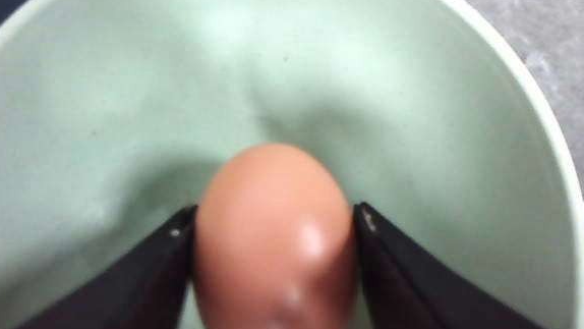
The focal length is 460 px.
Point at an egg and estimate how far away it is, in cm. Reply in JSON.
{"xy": [277, 266], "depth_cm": 9.7}
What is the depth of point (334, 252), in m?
0.10
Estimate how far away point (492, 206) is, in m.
0.11
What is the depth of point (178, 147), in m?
0.14
